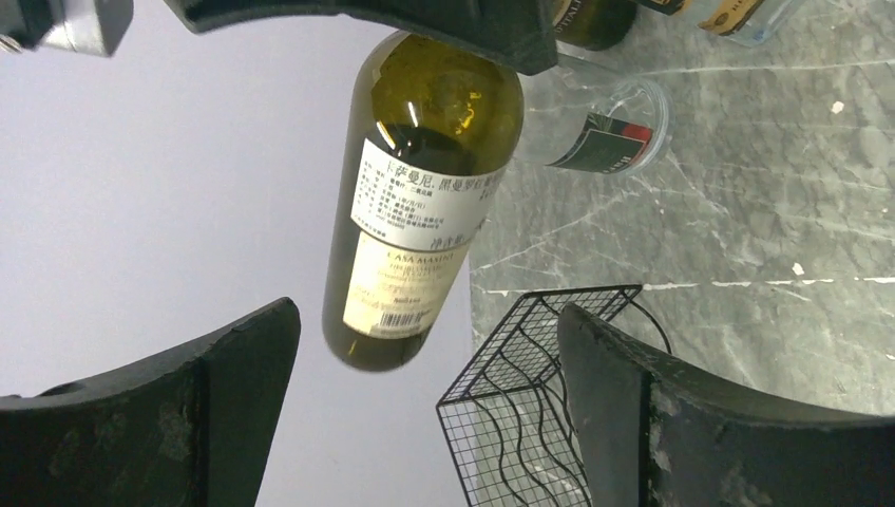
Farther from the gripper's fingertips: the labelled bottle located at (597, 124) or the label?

labelled bottle

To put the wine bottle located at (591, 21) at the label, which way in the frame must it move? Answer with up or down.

down

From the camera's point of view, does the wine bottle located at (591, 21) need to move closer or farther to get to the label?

closer

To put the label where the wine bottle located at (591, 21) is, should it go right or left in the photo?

right

